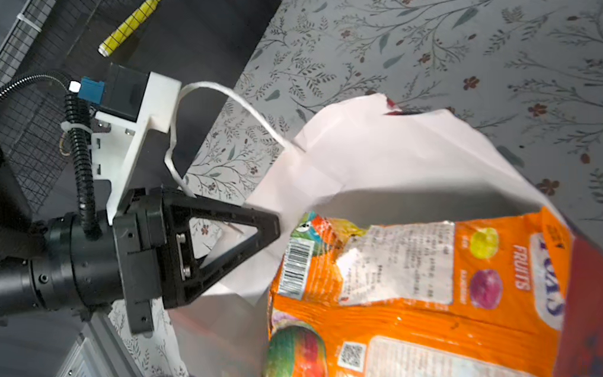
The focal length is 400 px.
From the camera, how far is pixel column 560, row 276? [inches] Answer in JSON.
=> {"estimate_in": 7.4}
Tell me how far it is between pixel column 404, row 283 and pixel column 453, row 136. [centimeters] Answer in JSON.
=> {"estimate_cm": 7.0}
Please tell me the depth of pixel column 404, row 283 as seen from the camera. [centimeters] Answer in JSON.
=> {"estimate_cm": 19.9}
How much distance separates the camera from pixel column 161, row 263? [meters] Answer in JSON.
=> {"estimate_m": 0.211}
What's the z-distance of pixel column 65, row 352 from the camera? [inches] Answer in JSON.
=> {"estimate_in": 27.9}
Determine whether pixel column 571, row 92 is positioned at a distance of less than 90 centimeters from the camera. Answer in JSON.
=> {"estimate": true}
